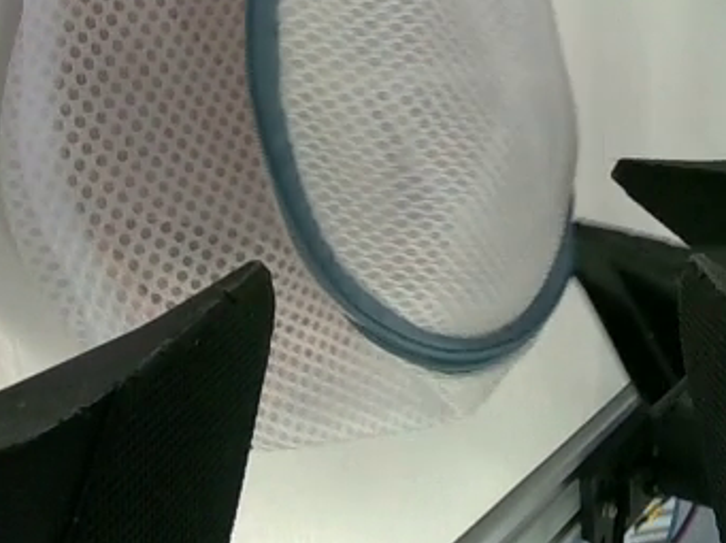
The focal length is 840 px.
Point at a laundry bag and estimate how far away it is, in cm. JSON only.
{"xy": [288, 62], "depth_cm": 18.5}
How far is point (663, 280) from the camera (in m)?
0.27
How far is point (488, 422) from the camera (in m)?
0.42
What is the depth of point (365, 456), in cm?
34.8
